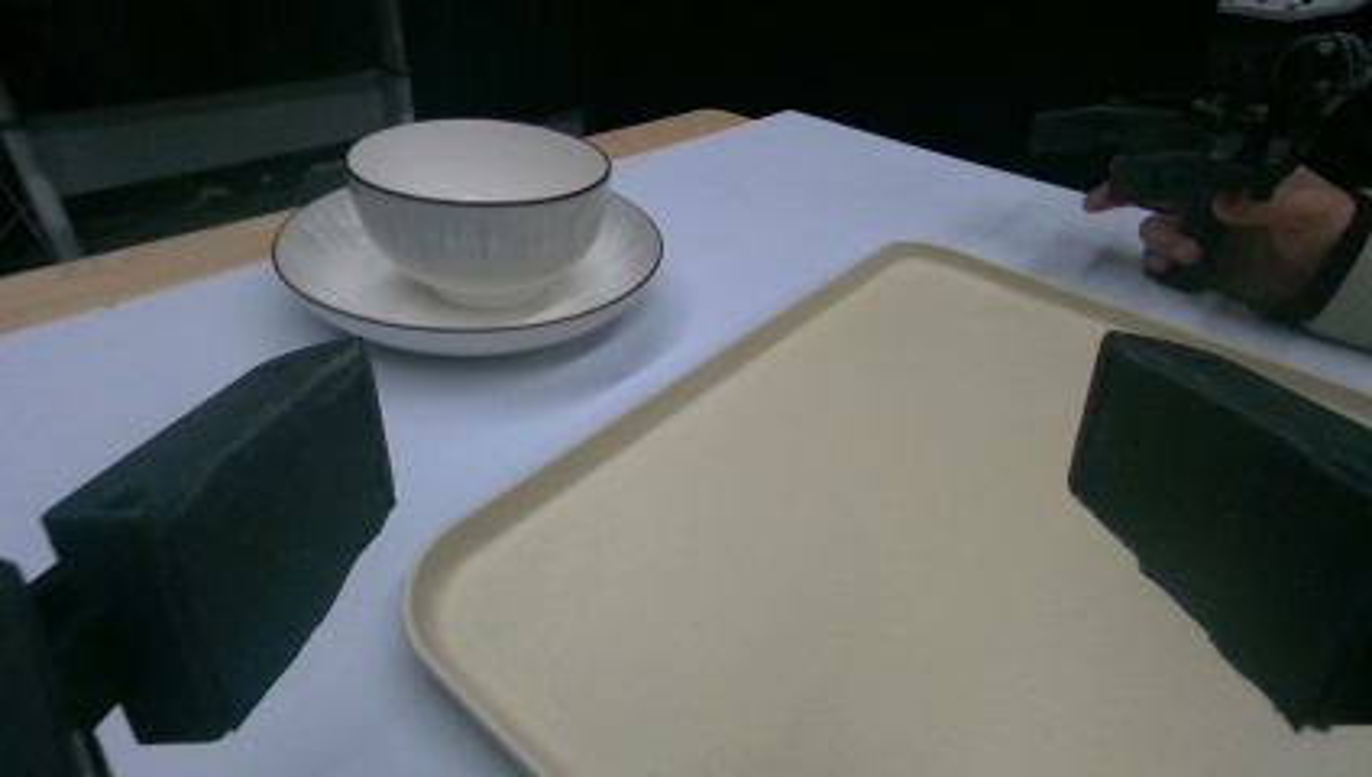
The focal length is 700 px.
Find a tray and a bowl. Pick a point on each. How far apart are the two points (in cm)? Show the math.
Tray: at (804, 584), depth ≈ 22.4 cm
Bowl: at (451, 231), depth ≈ 27.4 cm
Difference in the image plane ≈ 17.9 cm
Depth difference = 27.4 - 22.4 = 5.0 cm
Total distance = √(difference in the image plane² + depth difference²) = √(17.9² + 5.0²) = 18.6 cm
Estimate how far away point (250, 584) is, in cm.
6.3
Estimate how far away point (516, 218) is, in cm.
27.6
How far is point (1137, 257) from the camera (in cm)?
48.4
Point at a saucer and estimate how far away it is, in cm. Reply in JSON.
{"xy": [334, 270], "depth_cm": 33.3}
